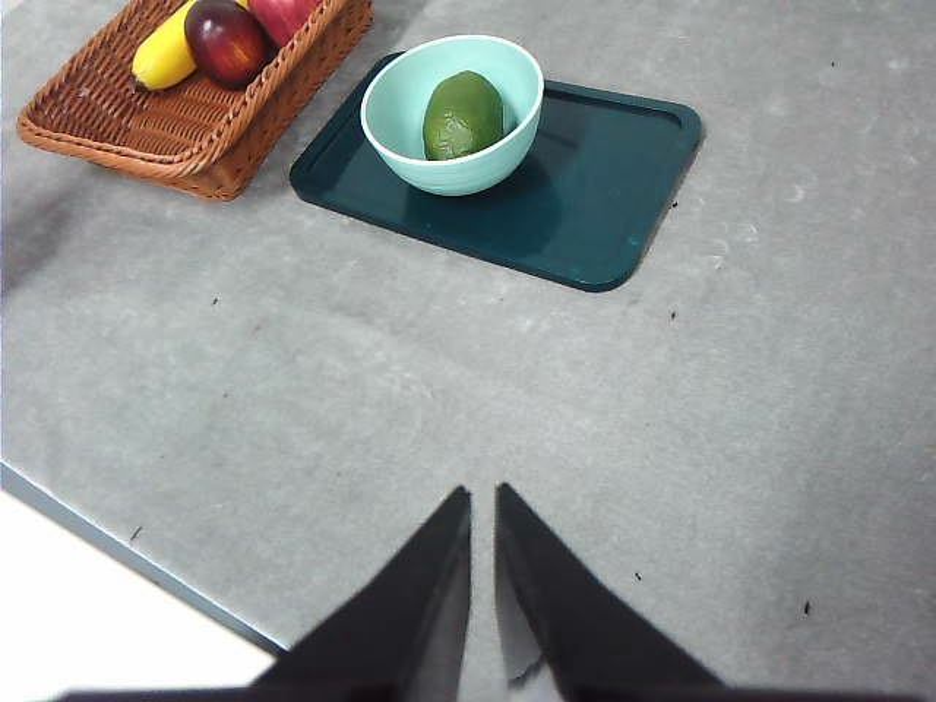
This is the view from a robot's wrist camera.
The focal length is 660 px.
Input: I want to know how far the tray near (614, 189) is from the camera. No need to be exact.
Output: About 17 in.
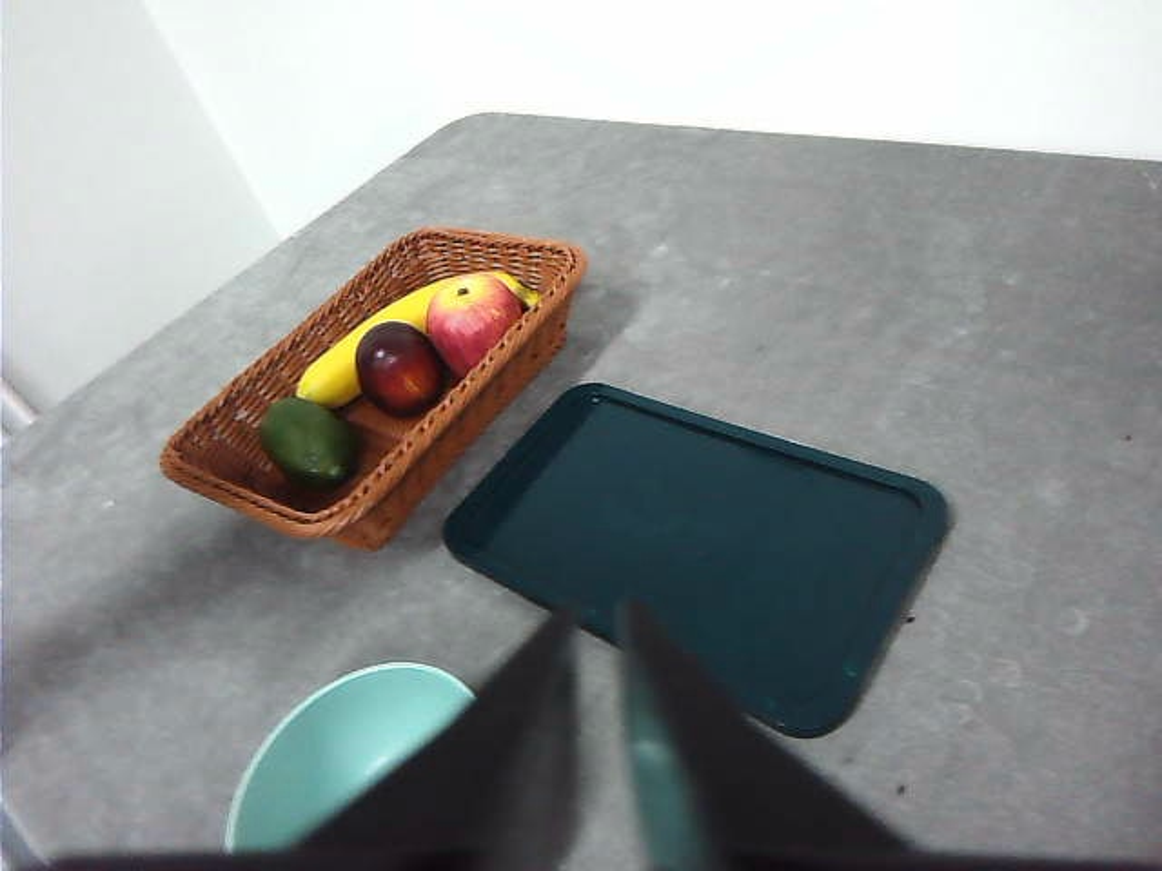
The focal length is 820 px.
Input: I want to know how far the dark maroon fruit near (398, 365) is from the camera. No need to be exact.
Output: About 23 in.
